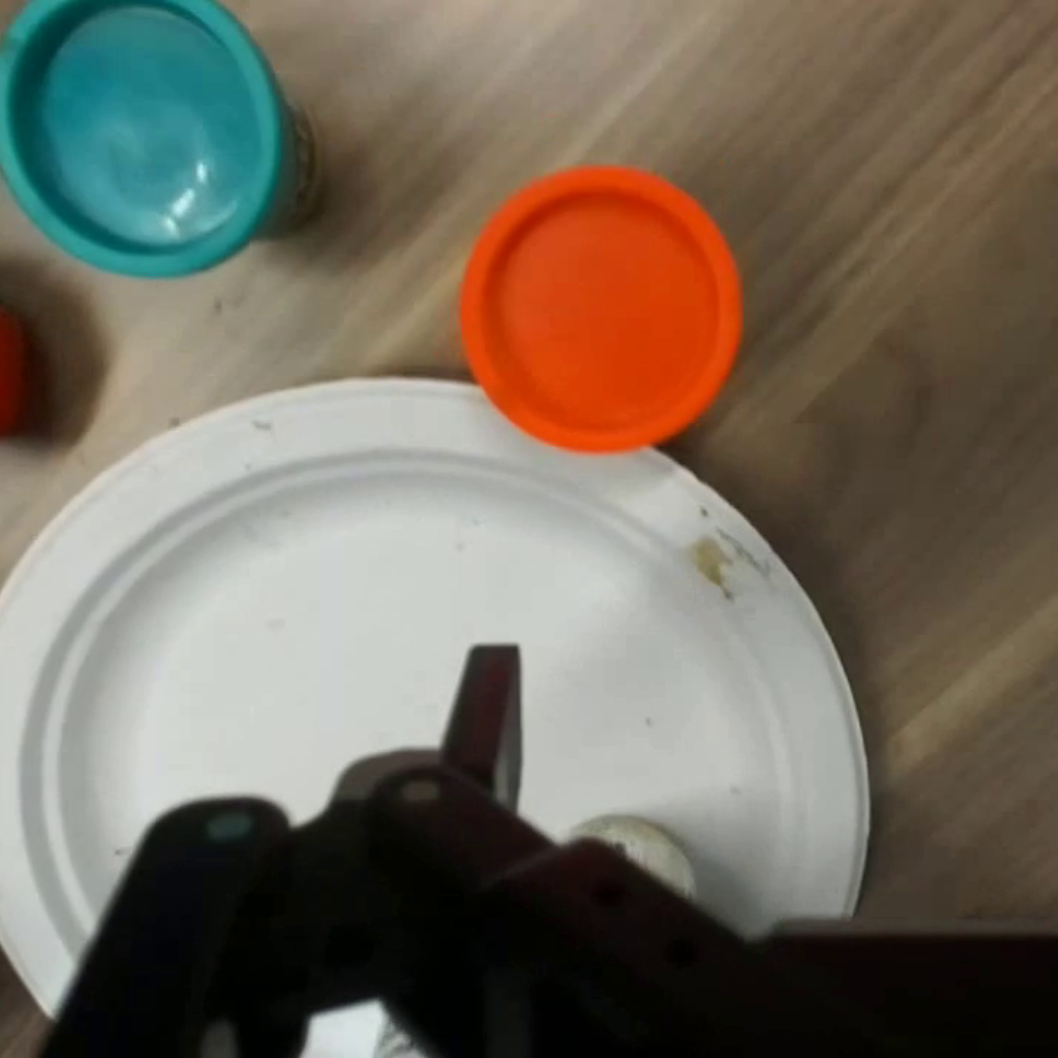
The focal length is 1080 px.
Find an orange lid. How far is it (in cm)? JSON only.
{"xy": [604, 307], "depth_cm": 19.5}
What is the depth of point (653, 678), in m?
0.264
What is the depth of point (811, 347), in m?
0.249
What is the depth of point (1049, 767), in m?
0.276
